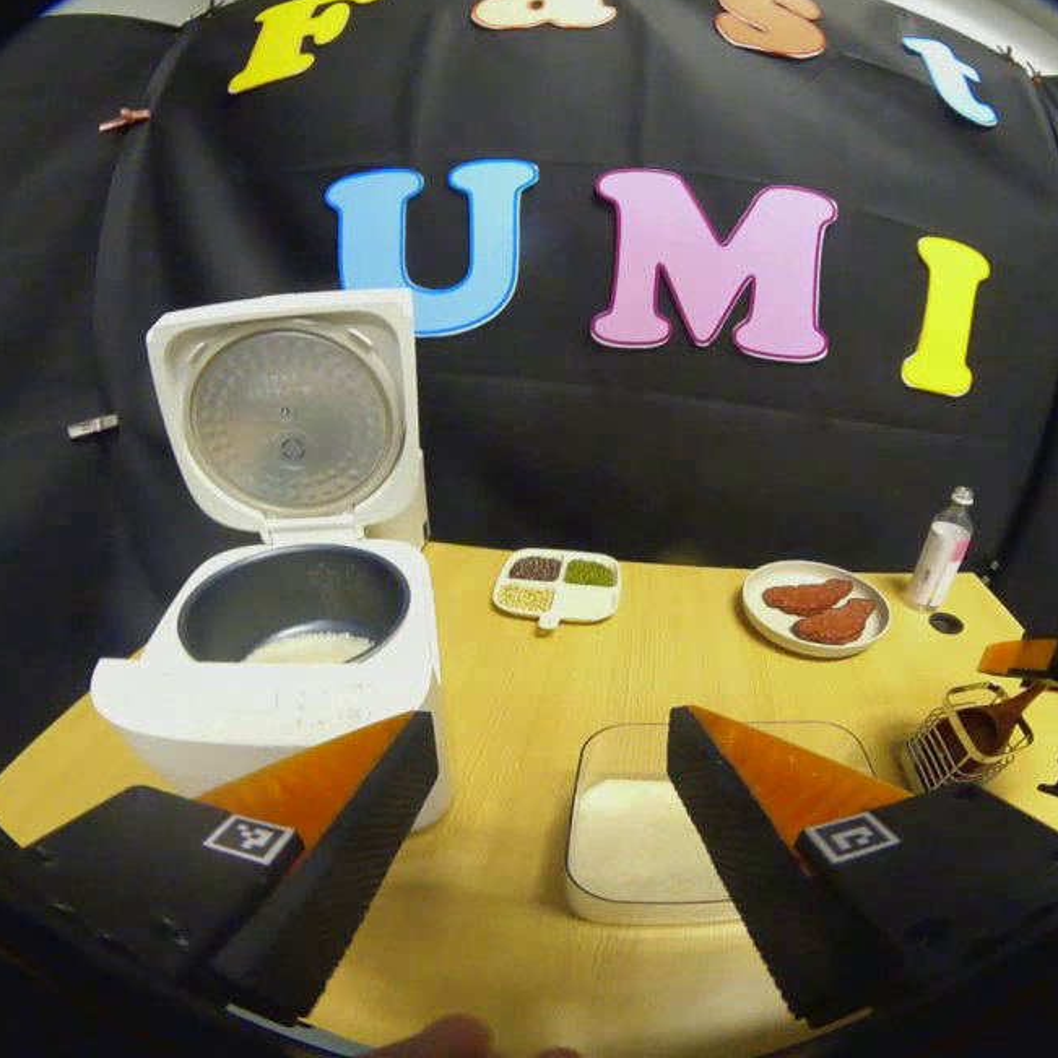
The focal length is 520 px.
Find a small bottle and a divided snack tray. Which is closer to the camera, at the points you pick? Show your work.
Small bottle: at (948, 540), depth ≈ 52.8 cm
Divided snack tray: at (558, 584), depth ≈ 65.0 cm
Depths: 52.8 < 65.0
Closer to the camera: small bottle
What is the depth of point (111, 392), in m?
0.695
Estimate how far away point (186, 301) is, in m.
0.708
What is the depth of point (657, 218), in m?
0.615
